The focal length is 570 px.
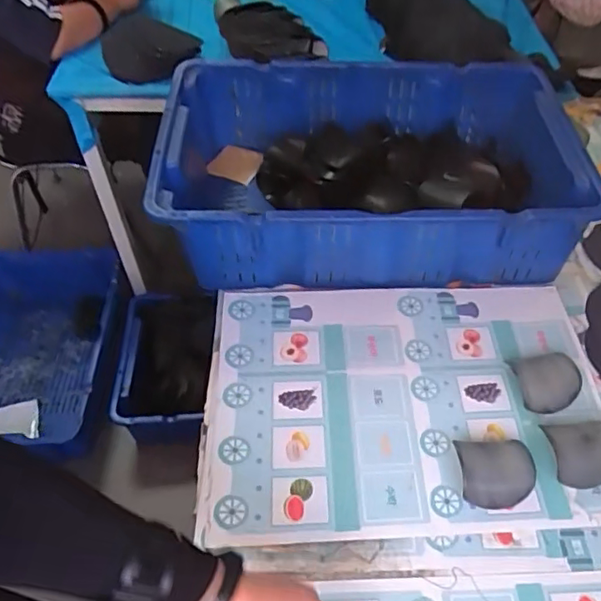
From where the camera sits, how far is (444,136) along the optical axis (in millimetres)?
1127

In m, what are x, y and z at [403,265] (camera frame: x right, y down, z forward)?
(0.164, -0.053, 0.888)

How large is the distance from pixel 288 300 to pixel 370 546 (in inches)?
15.68

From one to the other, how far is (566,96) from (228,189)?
3.173ft

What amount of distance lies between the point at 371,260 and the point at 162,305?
109.0 cm

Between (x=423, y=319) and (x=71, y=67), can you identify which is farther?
(x=71, y=67)

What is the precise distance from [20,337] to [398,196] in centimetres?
139.5

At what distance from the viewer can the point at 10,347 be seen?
5.992 ft

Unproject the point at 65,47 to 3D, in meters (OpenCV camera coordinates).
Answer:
(-0.562, -0.608, 1.459)

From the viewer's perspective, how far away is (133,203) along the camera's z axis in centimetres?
207.0

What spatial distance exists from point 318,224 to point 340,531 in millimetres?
410

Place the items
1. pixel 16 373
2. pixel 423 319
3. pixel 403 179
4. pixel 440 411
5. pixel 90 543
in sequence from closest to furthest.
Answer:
pixel 90 543, pixel 440 411, pixel 423 319, pixel 403 179, pixel 16 373

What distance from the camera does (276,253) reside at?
868 mm

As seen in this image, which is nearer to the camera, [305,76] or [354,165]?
[354,165]

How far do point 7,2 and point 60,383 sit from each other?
1.004 metres

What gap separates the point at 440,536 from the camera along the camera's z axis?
65.4 centimetres

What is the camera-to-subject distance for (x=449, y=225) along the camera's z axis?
0.808m

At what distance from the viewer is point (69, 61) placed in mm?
1427

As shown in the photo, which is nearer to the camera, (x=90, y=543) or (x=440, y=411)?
(x=90, y=543)

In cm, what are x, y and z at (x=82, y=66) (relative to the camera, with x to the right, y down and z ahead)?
(-50.9, -55.2, 142.3)

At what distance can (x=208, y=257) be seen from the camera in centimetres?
89.1

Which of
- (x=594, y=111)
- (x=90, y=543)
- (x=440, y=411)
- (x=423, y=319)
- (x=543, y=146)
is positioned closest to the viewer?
(x=90, y=543)

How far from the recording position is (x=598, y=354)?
840 millimetres
